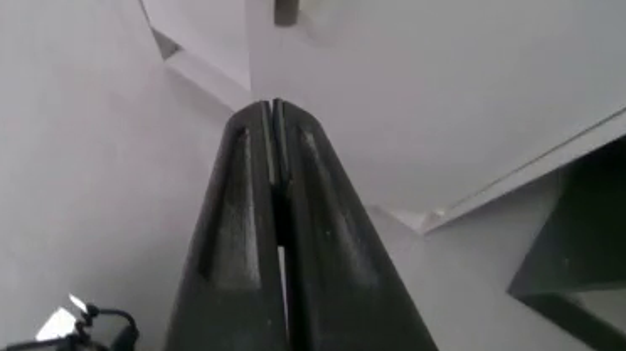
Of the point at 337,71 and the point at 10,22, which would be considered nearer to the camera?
the point at 337,71

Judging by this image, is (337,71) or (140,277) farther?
(140,277)

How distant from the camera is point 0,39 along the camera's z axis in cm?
102.9

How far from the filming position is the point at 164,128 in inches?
39.47

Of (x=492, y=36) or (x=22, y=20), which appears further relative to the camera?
(x=22, y=20)

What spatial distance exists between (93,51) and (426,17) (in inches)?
31.94

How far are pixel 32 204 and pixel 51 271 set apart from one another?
134mm

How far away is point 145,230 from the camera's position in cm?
96.4

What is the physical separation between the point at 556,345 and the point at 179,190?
67.6cm

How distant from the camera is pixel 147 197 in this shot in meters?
0.976

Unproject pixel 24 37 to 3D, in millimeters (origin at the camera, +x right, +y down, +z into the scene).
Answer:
(-584, -280, 1033)

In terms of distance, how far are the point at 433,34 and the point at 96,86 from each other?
775 mm

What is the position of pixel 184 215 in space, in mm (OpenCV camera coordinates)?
(-231, 71, 965)

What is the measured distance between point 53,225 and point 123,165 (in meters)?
0.169

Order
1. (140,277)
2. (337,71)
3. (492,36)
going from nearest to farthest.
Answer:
(492,36)
(337,71)
(140,277)

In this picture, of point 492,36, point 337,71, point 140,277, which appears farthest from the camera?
point 140,277

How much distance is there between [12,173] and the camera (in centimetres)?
97.1

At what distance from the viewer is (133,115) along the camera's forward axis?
39.61 inches

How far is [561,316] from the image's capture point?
0.952 metres

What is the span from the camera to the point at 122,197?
0.976 meters

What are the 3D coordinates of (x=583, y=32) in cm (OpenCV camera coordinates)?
(16.0, -8.7, 35.4)

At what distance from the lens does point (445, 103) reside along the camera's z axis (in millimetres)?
522

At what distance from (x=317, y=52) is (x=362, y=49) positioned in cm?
6.5
